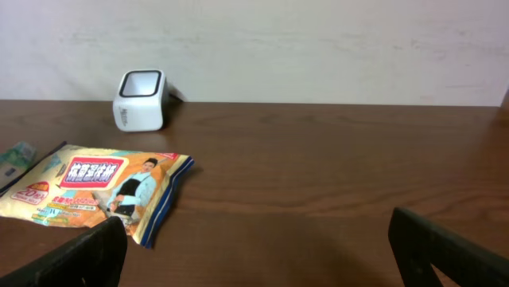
Q: How far is the printed snack pouch at <89, 184> laterally from where the fingertips are (cm)?
A: Left by 19.7 centimeters.
Q: The white barcode scanner: how far in front of the fingers, along the direction the hand points (cm)?
A: Around 38.1 centimeters.
Q: gripper pushed 11 centimeters where it points... still short of the printed snack pouch at <89, 184>? (yes/no)
A: Yes.
